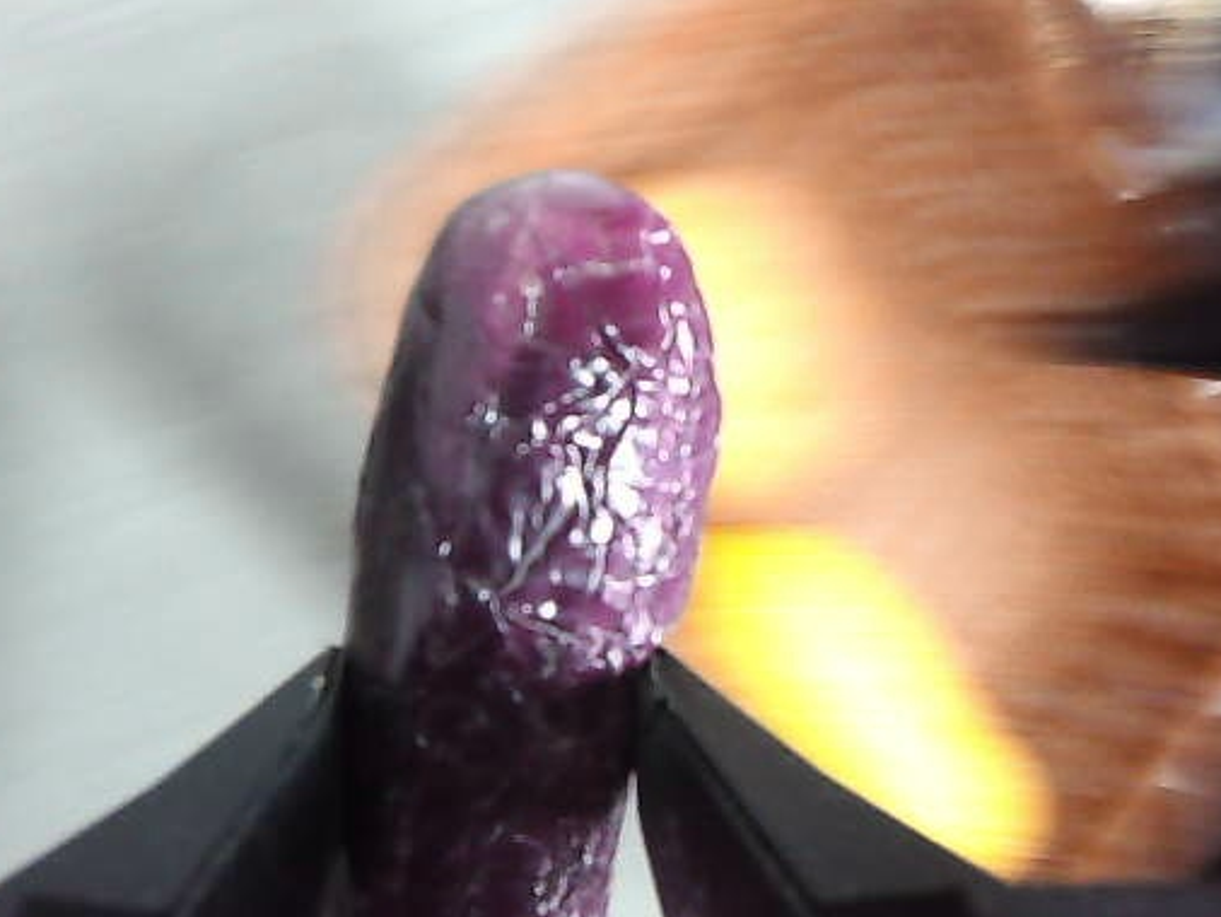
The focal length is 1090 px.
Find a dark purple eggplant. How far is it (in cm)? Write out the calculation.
Location: (544, 447)
Opposite edges: (355, 586), (656, 640)
Apparent size = sqrt((656 - 355)^2 + (640 - 586)^2) = 306 px
Real size: about 3.3 cm
Depth = focal length * real size / apparent size = 1090 * 3.3 / 306 = 11.8 cm
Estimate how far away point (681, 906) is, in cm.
5.7
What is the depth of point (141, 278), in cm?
36.0
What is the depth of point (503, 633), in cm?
11.1
